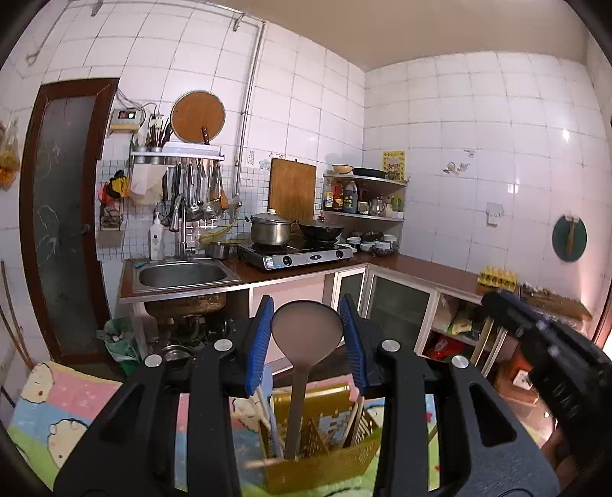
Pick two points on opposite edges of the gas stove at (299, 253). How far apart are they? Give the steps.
Actual size ≈ 74.7 cm
Opposite edges: (240, 258), (351, 250)
Apparent size = √((351 - 240)² + (258 - 250)²) = 111 px
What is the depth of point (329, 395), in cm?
26.4
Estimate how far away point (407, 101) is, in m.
1.83
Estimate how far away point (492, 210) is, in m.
1.38
